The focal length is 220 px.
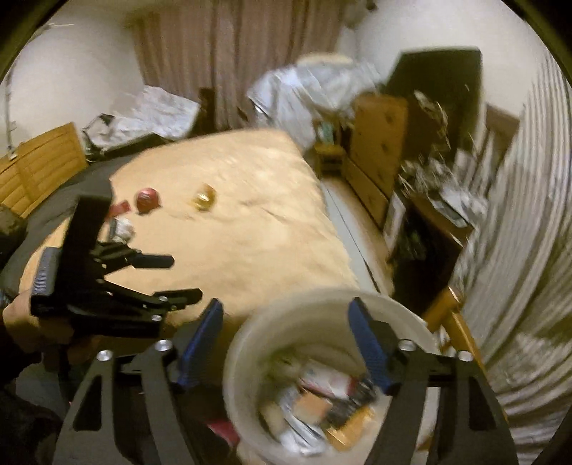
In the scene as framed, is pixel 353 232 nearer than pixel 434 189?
No

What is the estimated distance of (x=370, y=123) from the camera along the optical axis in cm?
126.3

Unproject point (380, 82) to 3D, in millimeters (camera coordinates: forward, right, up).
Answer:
(1355, 799, 1345)

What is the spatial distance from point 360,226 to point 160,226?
4.108ft

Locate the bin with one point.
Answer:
(250, 343)

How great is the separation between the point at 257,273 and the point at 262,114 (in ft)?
7.07

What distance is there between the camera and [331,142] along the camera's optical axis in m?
1.92

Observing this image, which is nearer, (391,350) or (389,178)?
(391,350)

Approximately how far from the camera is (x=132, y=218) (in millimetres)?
514

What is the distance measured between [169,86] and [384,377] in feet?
9.82

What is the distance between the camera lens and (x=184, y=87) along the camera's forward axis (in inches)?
75.60

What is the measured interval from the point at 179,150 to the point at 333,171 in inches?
54.89

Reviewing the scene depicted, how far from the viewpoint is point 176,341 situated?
8.4 centimetres

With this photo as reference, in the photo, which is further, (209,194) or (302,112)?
(302,112)

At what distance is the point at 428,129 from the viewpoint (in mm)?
842

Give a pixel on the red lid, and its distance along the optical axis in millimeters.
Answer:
(146,200), 527 millimeters

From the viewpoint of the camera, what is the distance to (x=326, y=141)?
191.6cm

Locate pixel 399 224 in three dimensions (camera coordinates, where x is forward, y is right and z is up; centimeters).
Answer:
(107.8, 61.7, 9.2)

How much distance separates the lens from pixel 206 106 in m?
1.98
